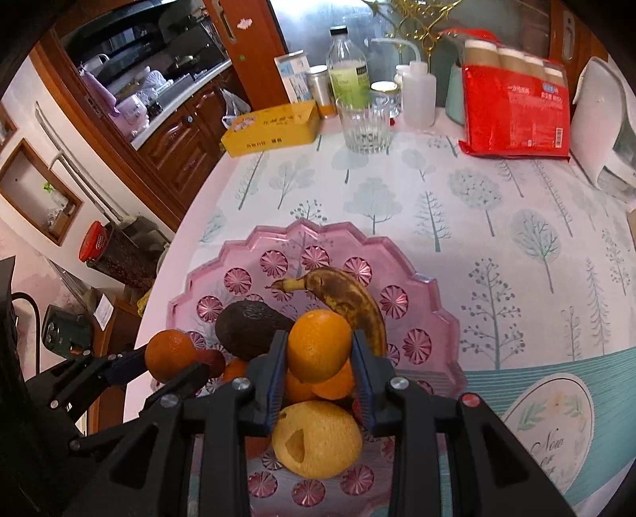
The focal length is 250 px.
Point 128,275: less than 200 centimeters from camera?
yes
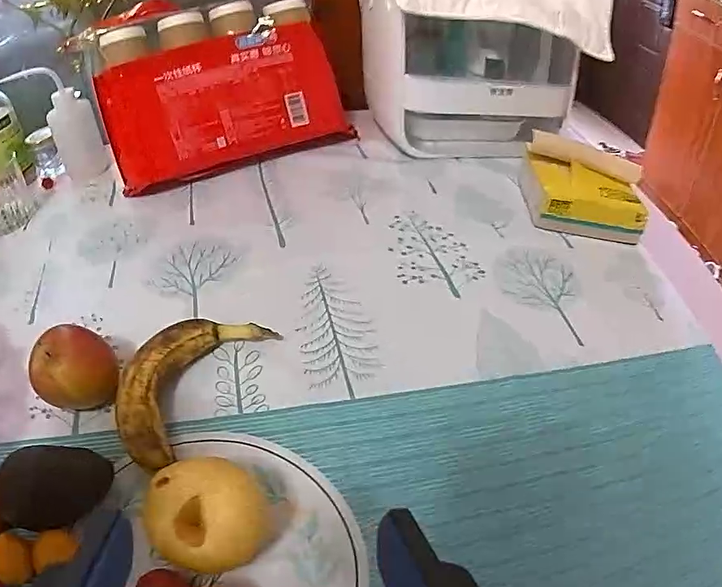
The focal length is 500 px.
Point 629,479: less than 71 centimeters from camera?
yes
